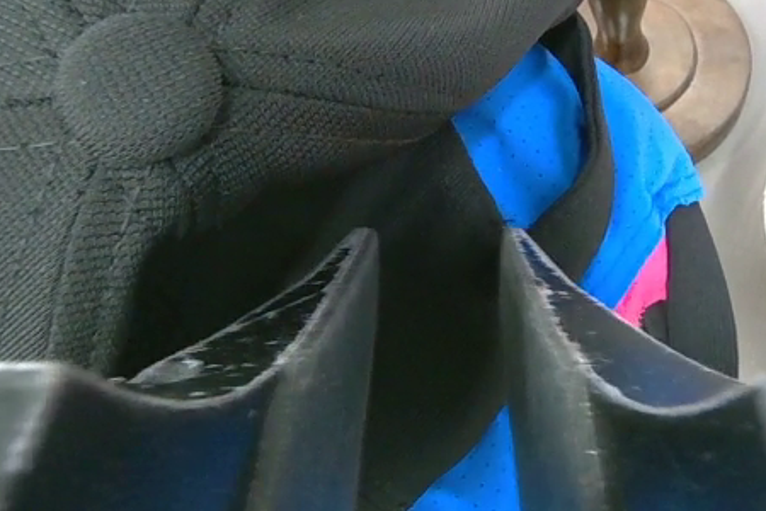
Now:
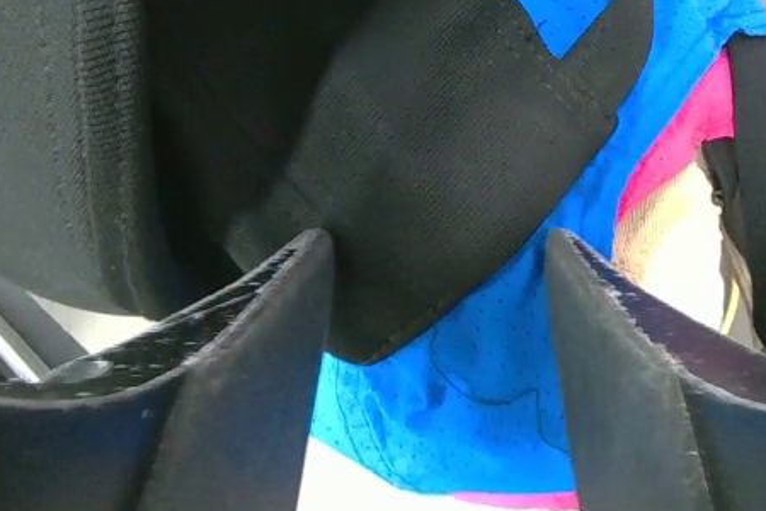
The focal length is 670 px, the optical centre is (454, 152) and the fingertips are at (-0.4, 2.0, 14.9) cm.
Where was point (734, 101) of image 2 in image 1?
[669, 267]
